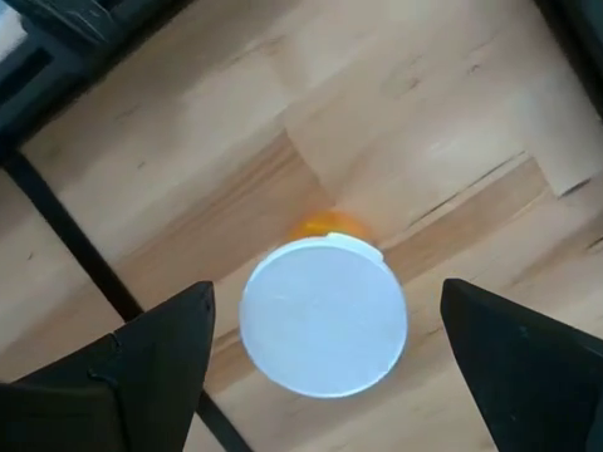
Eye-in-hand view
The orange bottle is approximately 4.5 cm in width.
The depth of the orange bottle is 10.9 cm.
